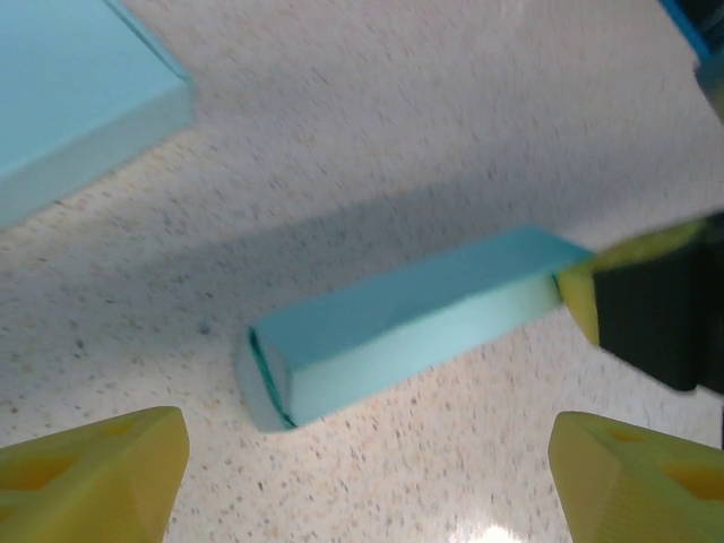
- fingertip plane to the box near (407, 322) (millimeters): 70
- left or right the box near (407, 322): right
